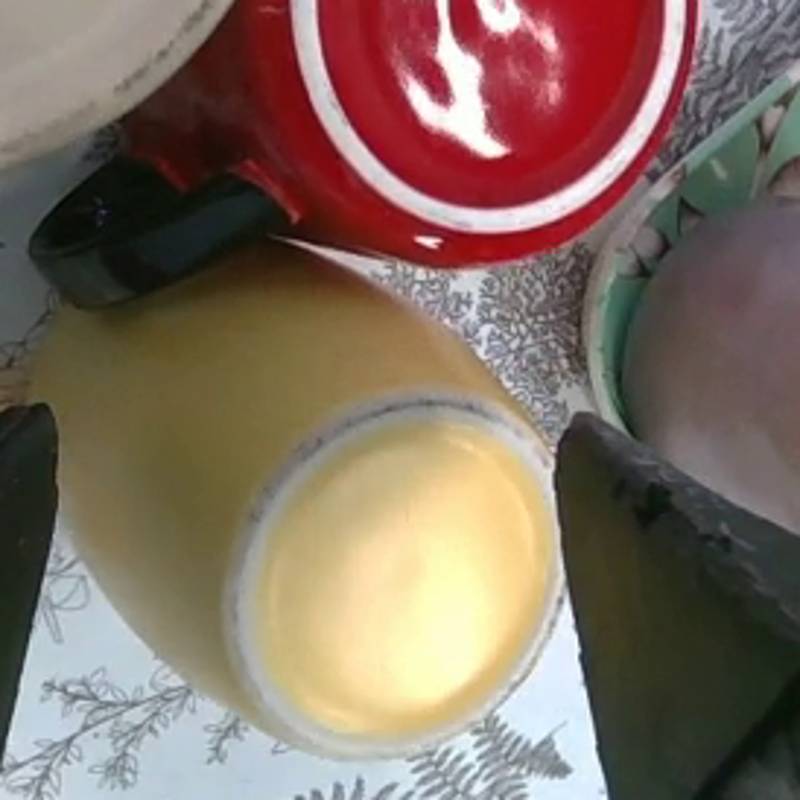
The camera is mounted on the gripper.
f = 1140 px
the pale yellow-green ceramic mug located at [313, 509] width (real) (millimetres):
88
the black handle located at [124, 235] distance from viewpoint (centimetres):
19
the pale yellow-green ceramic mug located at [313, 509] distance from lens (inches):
6
